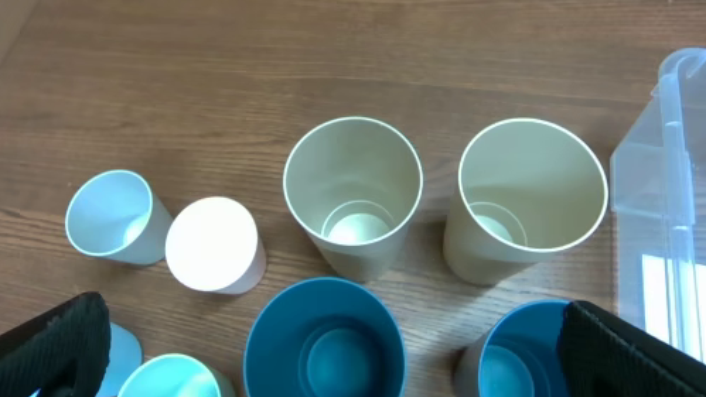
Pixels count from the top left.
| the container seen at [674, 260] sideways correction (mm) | 218 to the right |
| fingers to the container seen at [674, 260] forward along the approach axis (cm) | 16.5 |
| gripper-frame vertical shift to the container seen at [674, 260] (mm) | 120 down |
